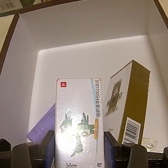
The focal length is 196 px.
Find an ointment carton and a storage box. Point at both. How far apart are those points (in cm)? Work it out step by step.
Ointment carton: pixel (78, 117), depth ≈ 14.5 cm
Storage box: pixel (162, 23), depth ≈ 26.5 cm
Gap across the image ≈ 17.4 cm
Depth gap = 26.5 − 14.5 = 12.0 cm
Distance = √(gap across the image² + depth gap²) = √(17.4² + 12.0²) = 21.1 cm
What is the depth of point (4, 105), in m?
0.262
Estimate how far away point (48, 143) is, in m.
0.118
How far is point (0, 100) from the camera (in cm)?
25.4
